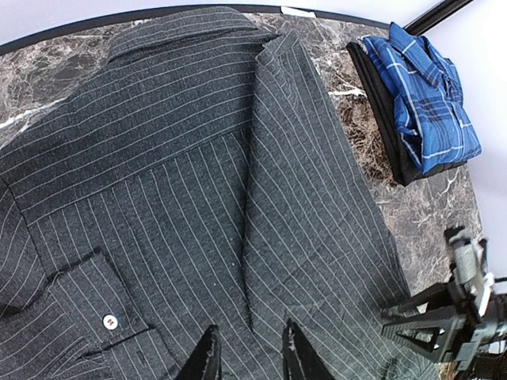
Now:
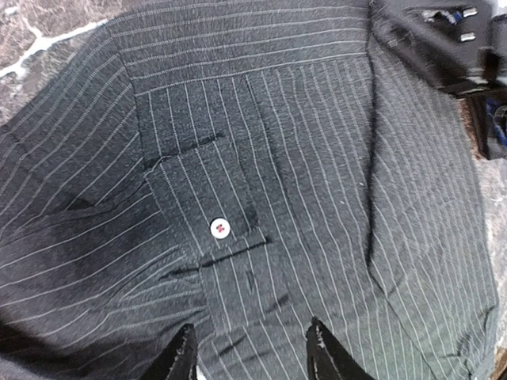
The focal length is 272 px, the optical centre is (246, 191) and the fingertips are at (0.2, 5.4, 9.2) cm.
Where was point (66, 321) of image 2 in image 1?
out of view
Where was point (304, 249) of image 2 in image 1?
[184, 328]
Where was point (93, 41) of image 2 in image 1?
out of view
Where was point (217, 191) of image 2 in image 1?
[102, 295]
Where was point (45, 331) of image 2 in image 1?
out of view
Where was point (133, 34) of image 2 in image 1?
[15, 168]
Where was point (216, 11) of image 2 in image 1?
[79, 131]
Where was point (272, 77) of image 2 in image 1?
[134, 184]
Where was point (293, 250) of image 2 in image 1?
[174, 330]
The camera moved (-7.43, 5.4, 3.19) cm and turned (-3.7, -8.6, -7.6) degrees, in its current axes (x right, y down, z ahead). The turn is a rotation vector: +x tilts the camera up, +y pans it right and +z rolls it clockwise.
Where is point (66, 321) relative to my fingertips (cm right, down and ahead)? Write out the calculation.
Match in image 1: out of view, so can't triangulate
Depth by eye ≈ 12.6 cm
Right of the camera ≈ -10.9 cm
Down from the camera ≈ 7.9 cm
From the fingertips = (right, down, depth) - fingertips = (-10.9, 7.9, 12.6) - (0.2, 5.4, 9.2) = (-11.1, 2.5, 3.4) cm
Would the fingertips close on that exact spot? no
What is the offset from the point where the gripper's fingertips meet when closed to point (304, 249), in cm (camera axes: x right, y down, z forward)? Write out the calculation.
Match in image 1: (184, 328)
Lens distortion: too large to triangulate
Depth by eye ≈ 18.2 cm
Right of the camera ≈ 4.0 cm
Down from the camera ≈ 4.0 cm
From the fingertips = (right, down, depth) - fingertips = (4.0, 4.0, 18.2) - (0.2, 5.4, 9.2) = (3.8, -1.4, 9.0) cm
Would the fingertips close on that exact spot? no
